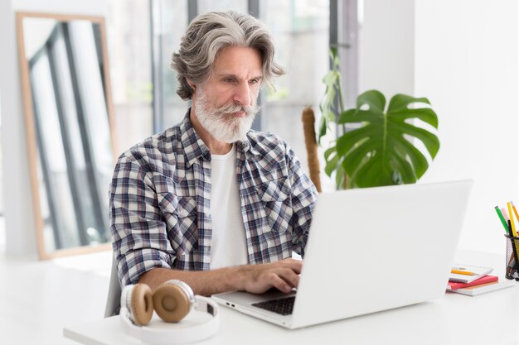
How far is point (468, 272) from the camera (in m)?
1.753
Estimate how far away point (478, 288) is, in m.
1.667
